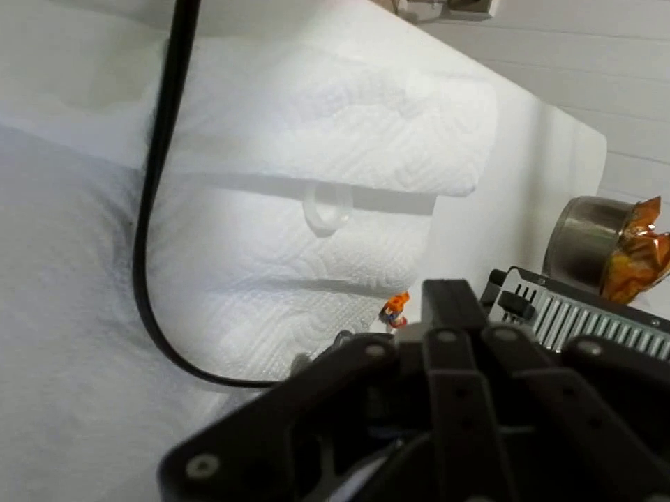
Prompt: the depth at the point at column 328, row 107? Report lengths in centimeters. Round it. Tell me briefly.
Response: 23 centimetres from the camera.

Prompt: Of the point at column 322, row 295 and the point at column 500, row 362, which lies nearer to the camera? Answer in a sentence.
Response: The point at column 500, row 362 is closer to the camera.

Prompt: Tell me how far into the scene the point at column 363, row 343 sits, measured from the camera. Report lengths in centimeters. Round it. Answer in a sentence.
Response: I'd say 12 centimetres.

